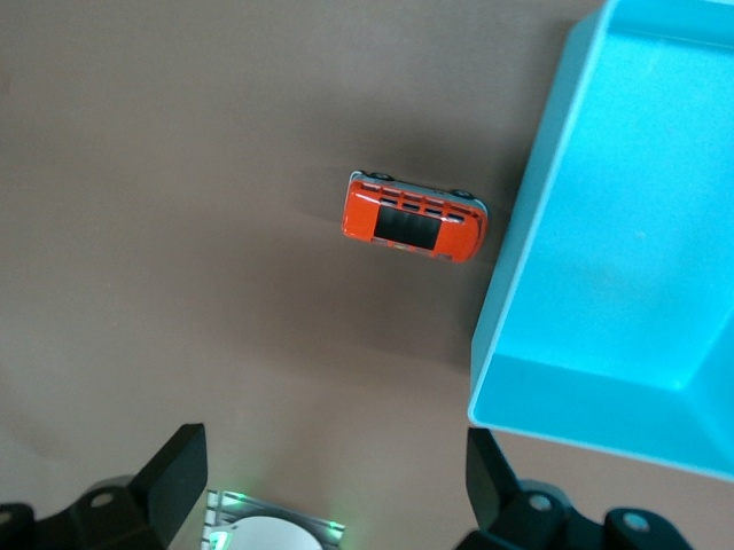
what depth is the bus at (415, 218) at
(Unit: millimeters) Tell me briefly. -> Around 343mm.
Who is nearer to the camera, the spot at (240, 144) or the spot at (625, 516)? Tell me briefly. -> The spot at (625, 516) sits closer.
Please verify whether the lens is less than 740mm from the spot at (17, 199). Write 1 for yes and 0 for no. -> 1
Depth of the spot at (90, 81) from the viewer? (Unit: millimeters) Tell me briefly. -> It's 388mm away.
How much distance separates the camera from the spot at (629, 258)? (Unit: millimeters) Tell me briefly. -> Close to 392mm.
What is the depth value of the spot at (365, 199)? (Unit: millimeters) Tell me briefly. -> 342mm, roughly.
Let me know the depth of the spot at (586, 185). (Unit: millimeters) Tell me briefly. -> The depth is 371mm.
